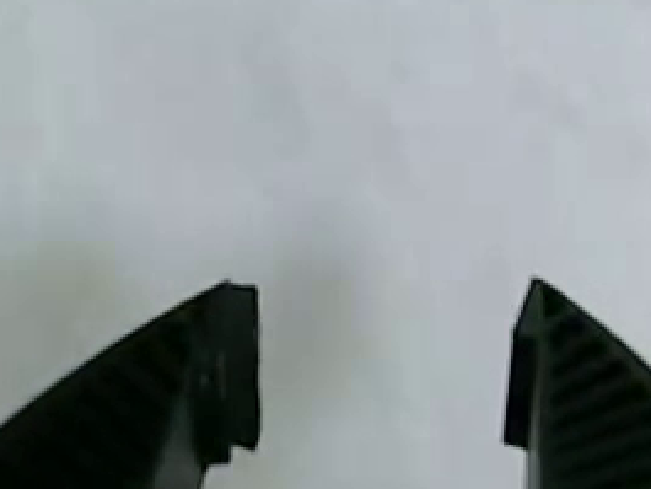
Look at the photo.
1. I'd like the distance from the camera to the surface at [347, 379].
about 168 millimeters
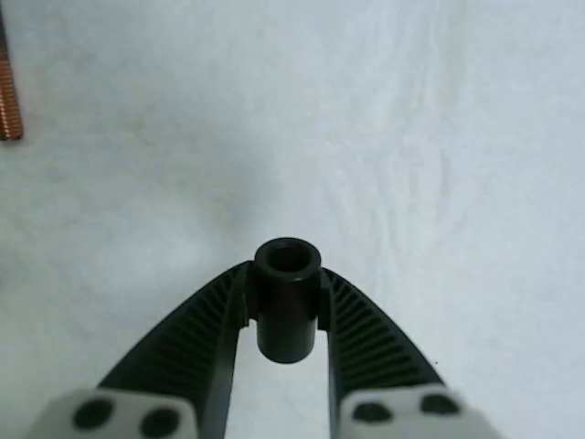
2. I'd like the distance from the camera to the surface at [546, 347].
about 176 millimeters
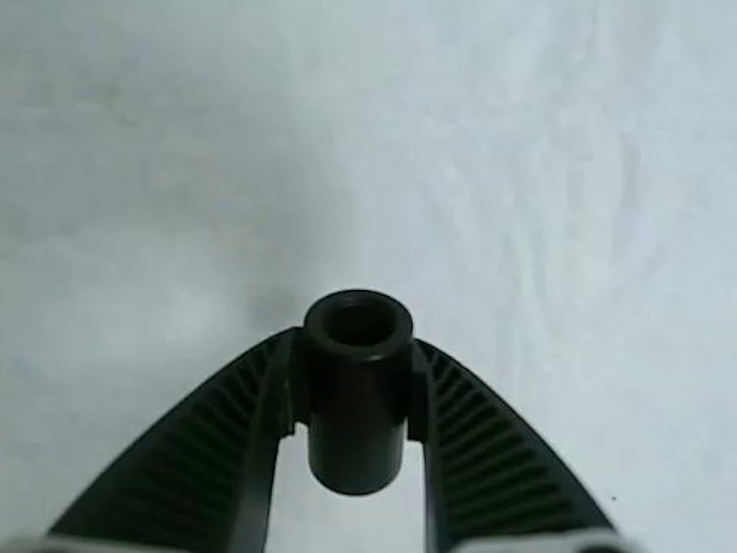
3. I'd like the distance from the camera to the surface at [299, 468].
about 175 millimeters
